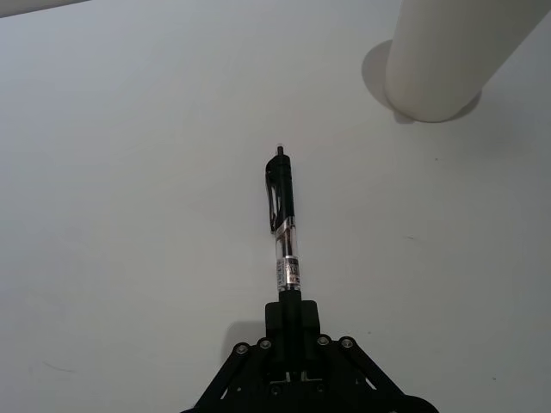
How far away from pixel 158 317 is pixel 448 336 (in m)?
0.145

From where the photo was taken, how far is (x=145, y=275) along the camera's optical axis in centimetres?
16.7

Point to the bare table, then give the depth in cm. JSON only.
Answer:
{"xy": [130, 172], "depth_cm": 18.8}

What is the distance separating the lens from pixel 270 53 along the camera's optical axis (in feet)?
0.785

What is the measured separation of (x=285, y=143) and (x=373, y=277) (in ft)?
0.303

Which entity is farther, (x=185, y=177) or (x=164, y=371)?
(x=185, y=177)

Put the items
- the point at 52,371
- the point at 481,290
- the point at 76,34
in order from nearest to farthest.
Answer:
the point at 52,371, the point at 481,290, the point at 76,34

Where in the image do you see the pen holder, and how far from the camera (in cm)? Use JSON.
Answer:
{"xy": [452, 60], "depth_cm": 18.8}

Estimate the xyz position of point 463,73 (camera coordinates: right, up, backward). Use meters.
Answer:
(0.108, 0.074, -0.194)

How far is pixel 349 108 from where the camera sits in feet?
0.727

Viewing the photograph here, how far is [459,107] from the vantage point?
0.736 ft

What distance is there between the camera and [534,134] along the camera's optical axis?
23.1 centimetres

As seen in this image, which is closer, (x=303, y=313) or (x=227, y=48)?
(x=303, y=313)

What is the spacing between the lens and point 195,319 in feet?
0.531

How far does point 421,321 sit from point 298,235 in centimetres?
7.7

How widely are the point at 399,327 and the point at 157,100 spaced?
191 mm

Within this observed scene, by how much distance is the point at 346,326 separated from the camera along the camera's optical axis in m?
0.168

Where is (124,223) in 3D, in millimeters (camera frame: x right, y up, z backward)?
(-79, -11, -176)

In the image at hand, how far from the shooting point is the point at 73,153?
189 millimetres
